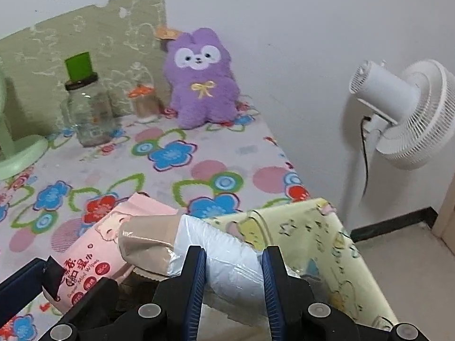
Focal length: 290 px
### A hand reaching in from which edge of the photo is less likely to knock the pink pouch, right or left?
Right.

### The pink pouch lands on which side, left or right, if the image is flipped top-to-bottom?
Left.

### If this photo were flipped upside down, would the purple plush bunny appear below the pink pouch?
Yes.

